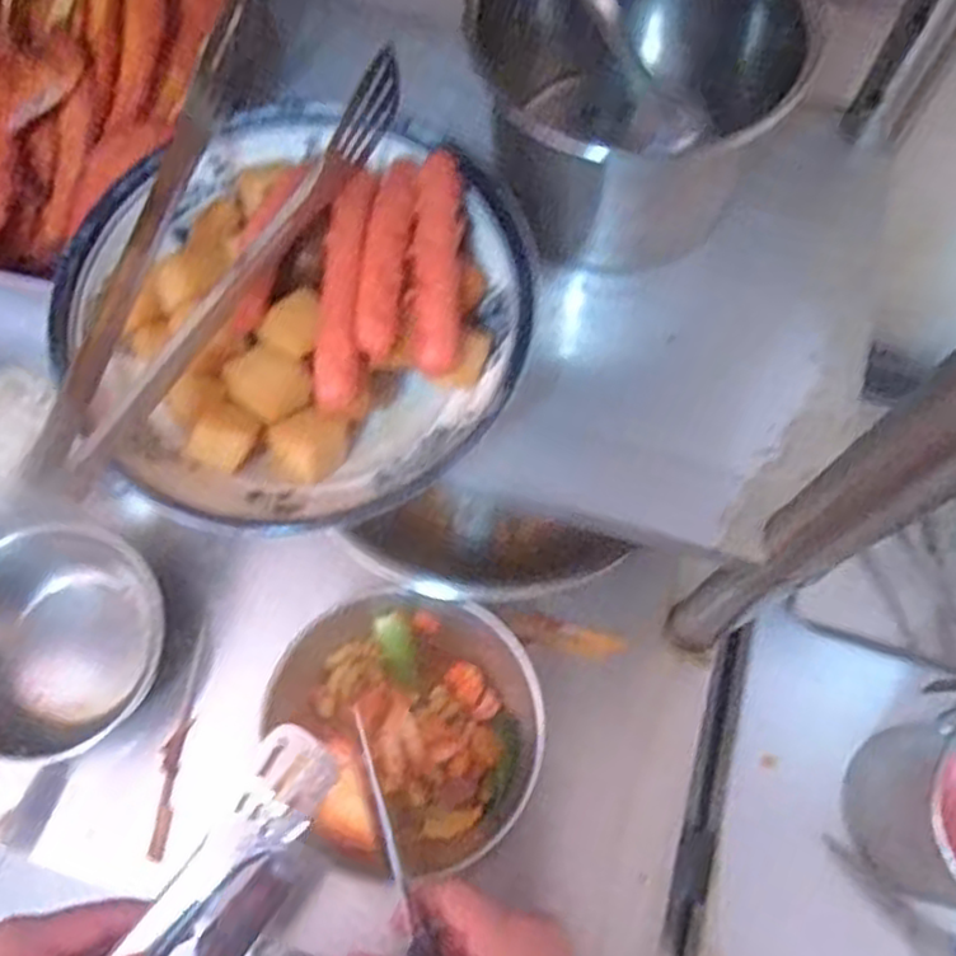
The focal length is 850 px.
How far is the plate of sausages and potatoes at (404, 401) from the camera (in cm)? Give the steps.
Edge pixels: (48, 313), (536, 313)
Real span ≈ 22.6 cm
Span in pixels = 536 - 48 = 488 px
Depth = focal length * real span / span in pixels = 850 * 22.6 / 488 = 39.4 cm
